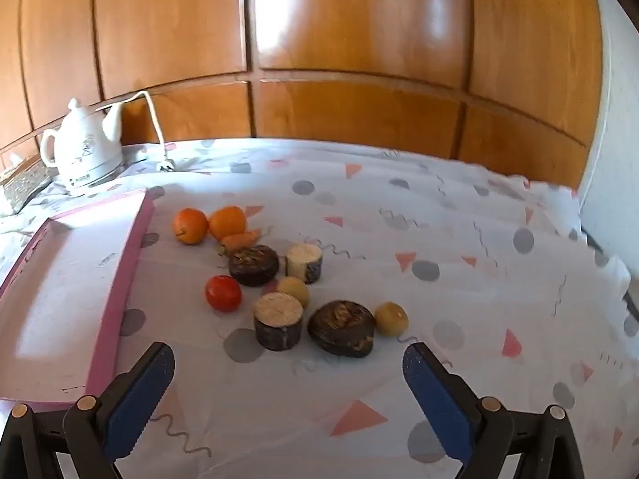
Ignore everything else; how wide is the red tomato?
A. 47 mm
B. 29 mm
B.
